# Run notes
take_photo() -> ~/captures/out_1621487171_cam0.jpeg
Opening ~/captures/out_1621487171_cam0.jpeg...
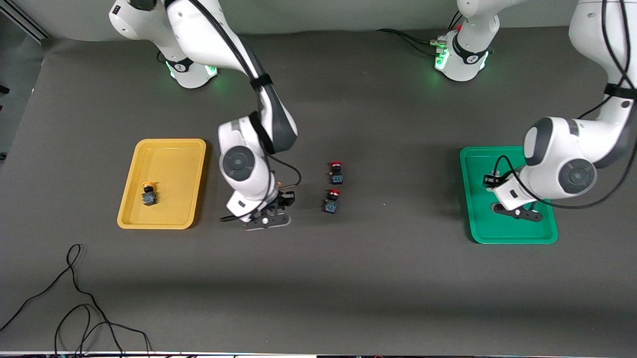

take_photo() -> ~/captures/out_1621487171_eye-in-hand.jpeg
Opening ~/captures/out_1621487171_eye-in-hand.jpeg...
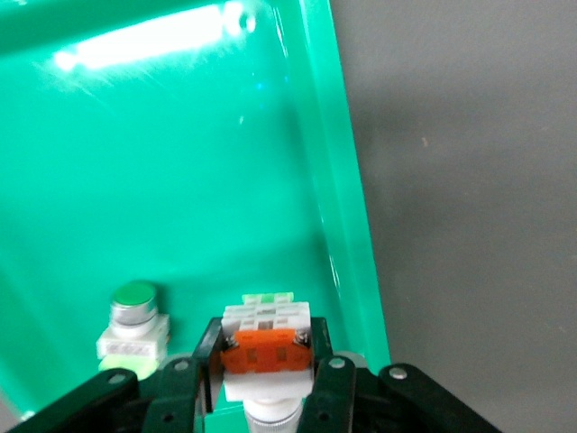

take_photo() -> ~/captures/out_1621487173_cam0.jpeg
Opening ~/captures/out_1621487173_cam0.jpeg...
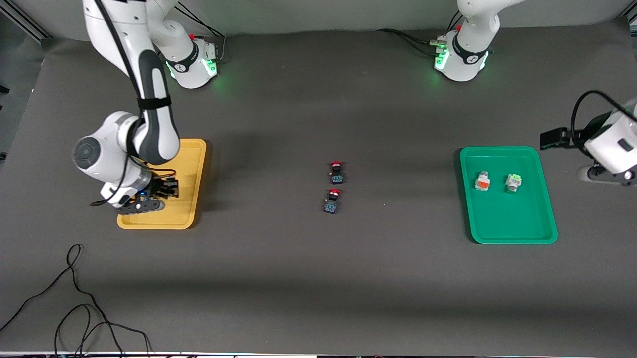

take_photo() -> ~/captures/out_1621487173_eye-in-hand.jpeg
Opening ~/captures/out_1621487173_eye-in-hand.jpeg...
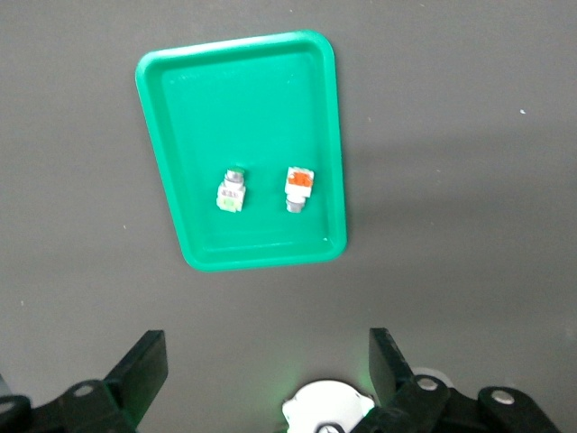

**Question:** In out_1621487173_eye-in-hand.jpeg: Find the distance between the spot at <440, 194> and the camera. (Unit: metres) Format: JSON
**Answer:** {"estimate_m": 0.541}

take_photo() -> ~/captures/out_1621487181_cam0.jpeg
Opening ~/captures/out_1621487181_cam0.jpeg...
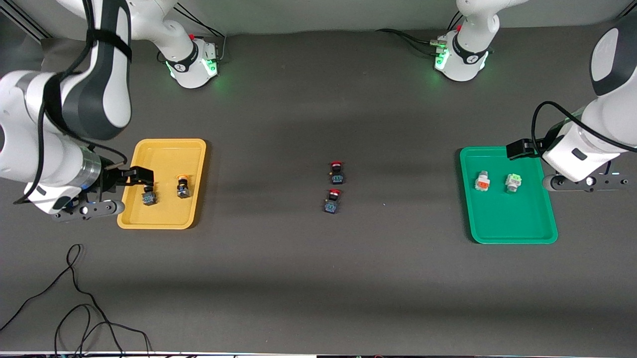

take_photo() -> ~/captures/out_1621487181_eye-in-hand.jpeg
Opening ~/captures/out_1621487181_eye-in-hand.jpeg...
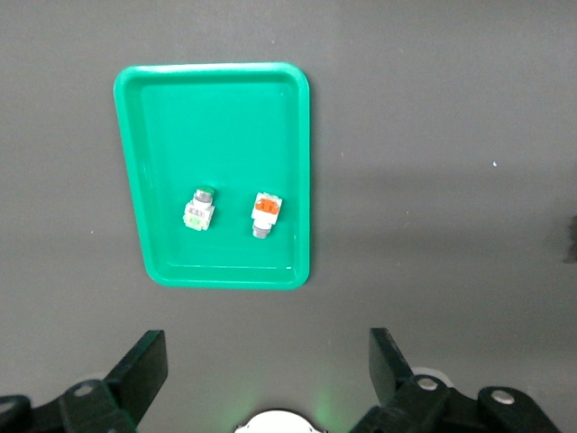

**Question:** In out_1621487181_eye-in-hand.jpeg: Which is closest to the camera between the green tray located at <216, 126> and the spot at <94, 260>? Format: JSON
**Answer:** {"estimate": "green tray located at <216, 126>"}

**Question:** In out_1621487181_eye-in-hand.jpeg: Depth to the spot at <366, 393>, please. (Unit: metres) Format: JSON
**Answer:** {"estimate_m": 0.655}

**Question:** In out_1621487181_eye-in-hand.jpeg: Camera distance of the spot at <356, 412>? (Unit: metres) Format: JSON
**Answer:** {"estimate_m": 0.674}

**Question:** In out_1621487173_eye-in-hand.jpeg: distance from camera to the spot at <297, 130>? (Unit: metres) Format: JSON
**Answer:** {"estimate_m": 0.509}

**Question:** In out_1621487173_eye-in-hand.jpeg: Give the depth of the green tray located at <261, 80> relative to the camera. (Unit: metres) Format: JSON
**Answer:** {"estimate_m": 0.483}

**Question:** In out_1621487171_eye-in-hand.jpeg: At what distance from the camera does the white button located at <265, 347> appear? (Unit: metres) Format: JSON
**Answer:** {"estimate_m": 0.133}

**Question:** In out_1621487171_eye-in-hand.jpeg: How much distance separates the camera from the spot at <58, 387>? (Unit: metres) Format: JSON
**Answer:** {"estimate_m": 0.261}

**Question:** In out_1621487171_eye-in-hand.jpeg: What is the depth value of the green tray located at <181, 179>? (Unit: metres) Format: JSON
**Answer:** {"estimate_m": 0.213}

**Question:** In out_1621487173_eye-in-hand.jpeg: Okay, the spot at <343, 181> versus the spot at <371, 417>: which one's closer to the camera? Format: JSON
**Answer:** {"estimate": "spot at <371, 417>"}

